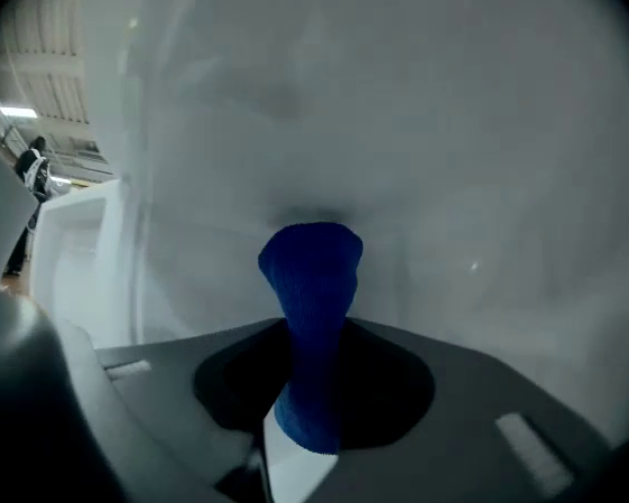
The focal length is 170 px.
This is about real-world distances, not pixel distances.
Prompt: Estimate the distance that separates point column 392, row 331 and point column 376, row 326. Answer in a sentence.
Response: Going straight from point column 392, row 331 to point column 376, row 326 covers 0.010 metres.

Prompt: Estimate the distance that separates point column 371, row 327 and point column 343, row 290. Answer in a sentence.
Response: Going straight from point column 371, row 327 to point column 343, row 290 covers 0.024 metres.

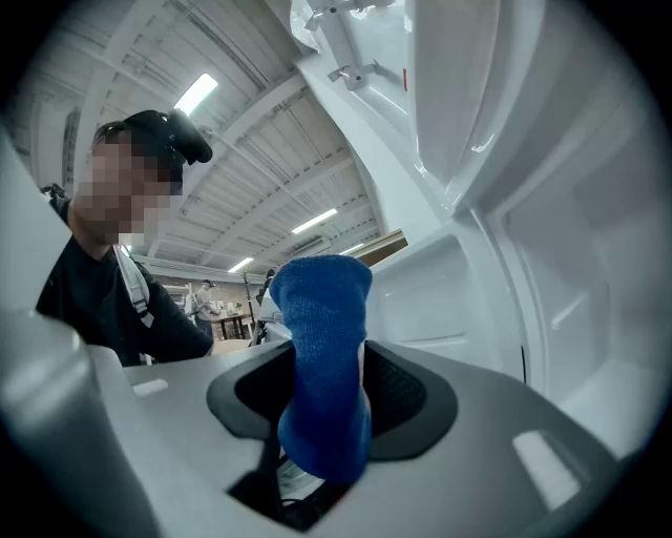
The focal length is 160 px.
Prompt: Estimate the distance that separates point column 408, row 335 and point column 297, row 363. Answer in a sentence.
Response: Going straight from point column 408, row 335 to point column 297, row 363 covers 0.301 metres.

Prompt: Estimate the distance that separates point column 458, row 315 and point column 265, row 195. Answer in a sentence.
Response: Going straight from point column 458, row 315 to point column 265, row 195 covers 3.519 metres.

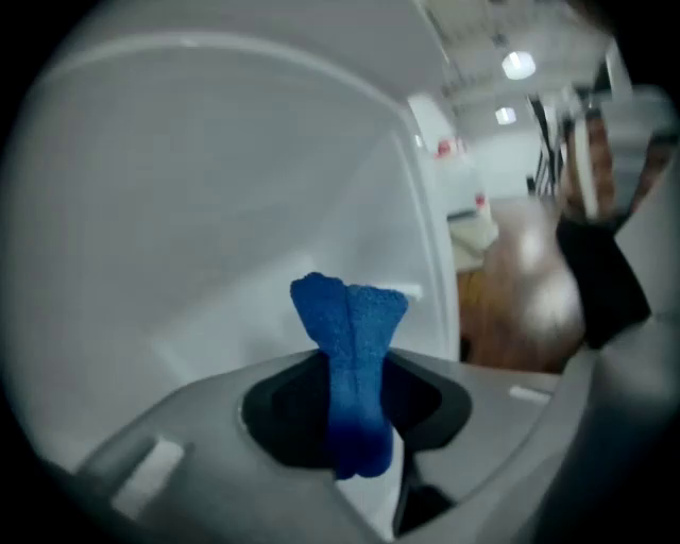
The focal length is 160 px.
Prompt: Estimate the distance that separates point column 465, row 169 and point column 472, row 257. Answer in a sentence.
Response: Going straight from point column 465, row 169 to point column 472, row 257 covers 0.419 metres.

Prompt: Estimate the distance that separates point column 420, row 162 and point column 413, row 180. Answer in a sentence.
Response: Going straight from point column 420, row 162 to point column 413, row 180 covers 0.017 metres.

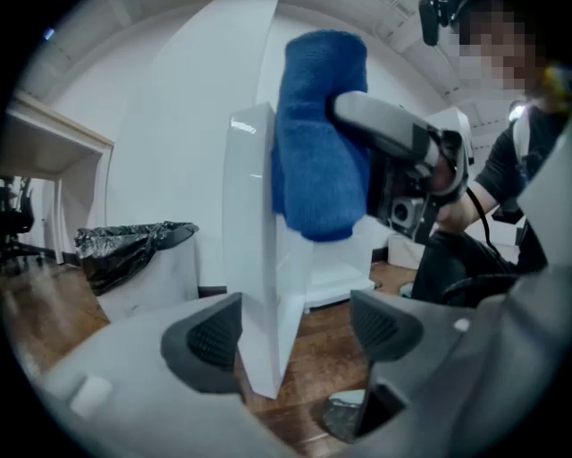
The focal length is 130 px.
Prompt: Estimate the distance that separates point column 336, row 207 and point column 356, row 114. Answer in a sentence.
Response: Going straight from point column 336, row 207 to point column 356, row 114 covers 0.062 metres.

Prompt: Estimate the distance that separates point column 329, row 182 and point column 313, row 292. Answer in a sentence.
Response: Going straight from point column 329, row 182 to point column 313, row 292 covers 0.414 metres.

